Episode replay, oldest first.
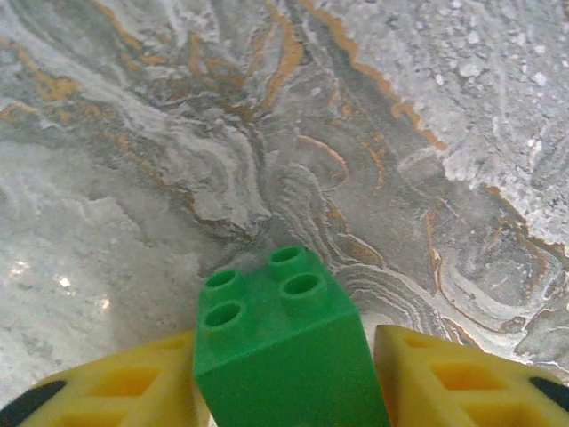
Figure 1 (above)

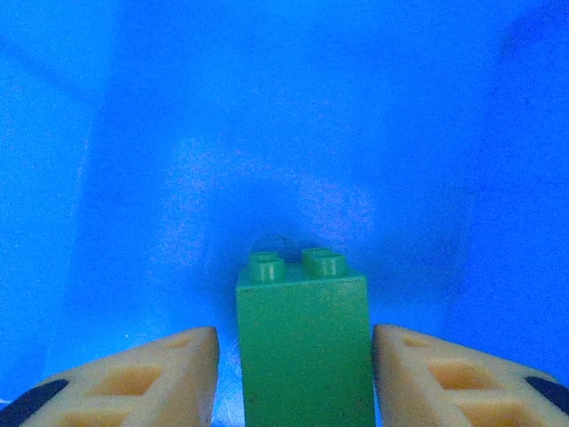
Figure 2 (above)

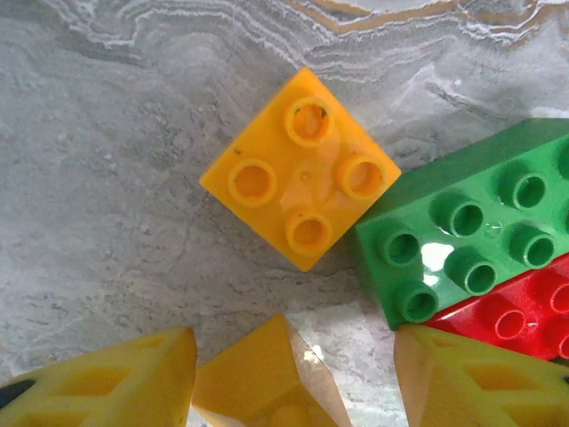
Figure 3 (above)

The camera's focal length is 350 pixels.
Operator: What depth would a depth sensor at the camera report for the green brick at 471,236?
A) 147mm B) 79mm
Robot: B
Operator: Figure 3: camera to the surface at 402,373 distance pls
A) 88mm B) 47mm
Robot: A
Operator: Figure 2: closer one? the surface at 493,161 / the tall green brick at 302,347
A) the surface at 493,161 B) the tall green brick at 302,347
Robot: B
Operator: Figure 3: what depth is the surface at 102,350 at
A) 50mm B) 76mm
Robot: B
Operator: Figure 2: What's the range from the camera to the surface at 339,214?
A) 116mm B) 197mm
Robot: A
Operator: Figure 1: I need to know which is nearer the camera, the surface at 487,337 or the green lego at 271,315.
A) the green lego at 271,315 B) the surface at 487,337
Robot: A
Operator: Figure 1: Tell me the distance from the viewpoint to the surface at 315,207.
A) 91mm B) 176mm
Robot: A
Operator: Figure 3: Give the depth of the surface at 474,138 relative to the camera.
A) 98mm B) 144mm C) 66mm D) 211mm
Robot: A
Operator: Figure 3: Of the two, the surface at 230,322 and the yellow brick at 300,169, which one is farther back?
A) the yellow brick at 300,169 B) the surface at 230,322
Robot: B
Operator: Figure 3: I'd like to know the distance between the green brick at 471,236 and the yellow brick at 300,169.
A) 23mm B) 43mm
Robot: B
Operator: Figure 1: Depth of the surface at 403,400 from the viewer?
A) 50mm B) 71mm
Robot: B
